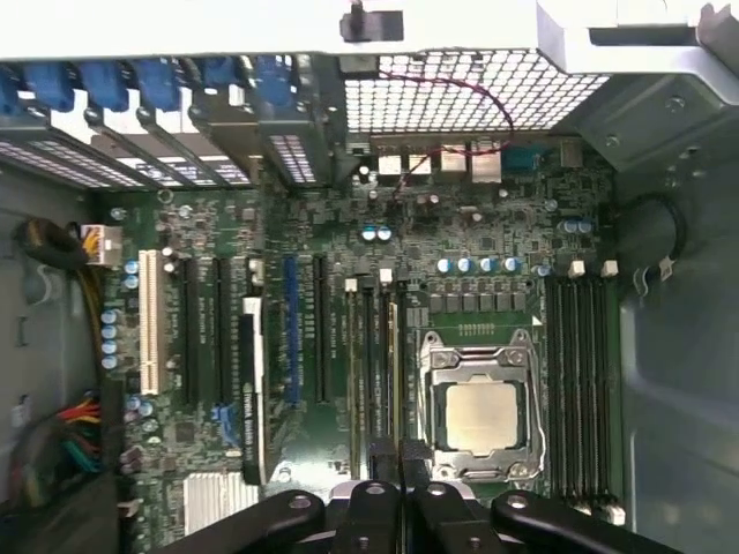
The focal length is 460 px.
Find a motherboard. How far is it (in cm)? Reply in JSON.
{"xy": [258, 297], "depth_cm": 22.7}
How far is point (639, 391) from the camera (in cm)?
27.5
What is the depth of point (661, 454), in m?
0.253
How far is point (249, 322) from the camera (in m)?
0.215
